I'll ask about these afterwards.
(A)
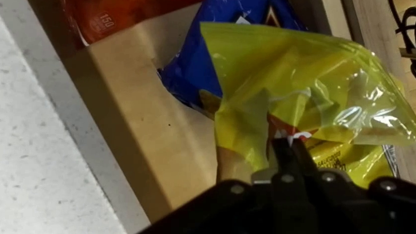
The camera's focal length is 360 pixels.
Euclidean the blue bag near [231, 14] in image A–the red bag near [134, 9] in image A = 95 millimeters
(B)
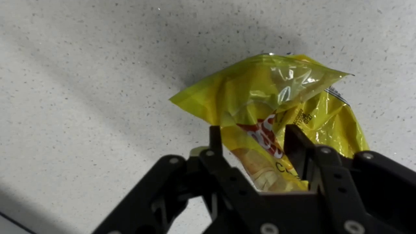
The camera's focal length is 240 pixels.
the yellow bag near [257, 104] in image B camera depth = 169 millimeters
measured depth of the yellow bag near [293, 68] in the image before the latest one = 163 millimeters
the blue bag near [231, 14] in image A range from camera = 257 millimeters
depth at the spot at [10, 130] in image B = 285 millimeters
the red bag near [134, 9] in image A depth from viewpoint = 309 millimeters
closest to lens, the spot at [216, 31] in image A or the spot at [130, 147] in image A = The spot at [216, 31] in image A
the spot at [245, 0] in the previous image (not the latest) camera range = 253 millimeters
